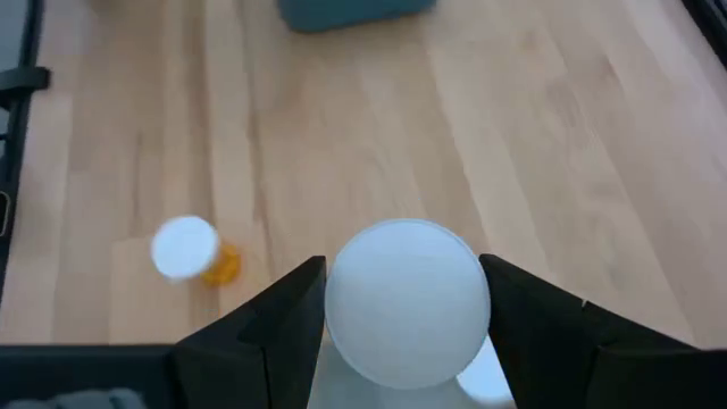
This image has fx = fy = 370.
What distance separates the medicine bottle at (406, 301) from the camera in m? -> 0.096 m
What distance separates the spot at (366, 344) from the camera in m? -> 0.095 m
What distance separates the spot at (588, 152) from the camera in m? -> 0.350 m
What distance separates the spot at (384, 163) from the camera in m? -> 0.350 m
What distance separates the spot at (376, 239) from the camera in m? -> 0.102 m
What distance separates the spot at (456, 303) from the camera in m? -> 0.095 m
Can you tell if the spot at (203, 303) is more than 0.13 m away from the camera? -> yep
